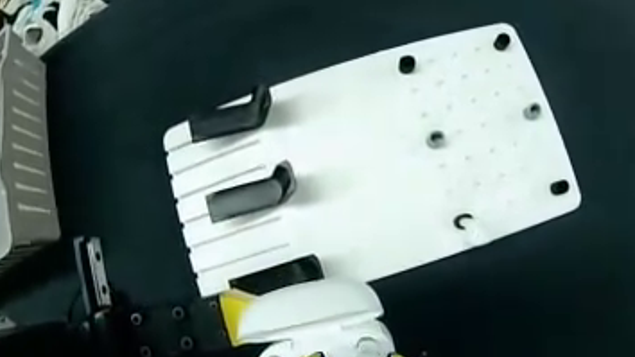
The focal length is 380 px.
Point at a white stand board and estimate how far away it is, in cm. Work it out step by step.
Pixel: (386, 148)
Opposite edges: (334, 67), (400, 272)
Size in the image = sqrt((400 - 334)**2 + (272 - 67)**2) = 215 px
Physical size ~ 15.9 cm
Depth = focal length * physical size / size in the image = 380 * 15.9 / 215 = 28.1 cm
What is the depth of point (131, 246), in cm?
28.3
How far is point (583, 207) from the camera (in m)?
0.261
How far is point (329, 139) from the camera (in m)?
0.268
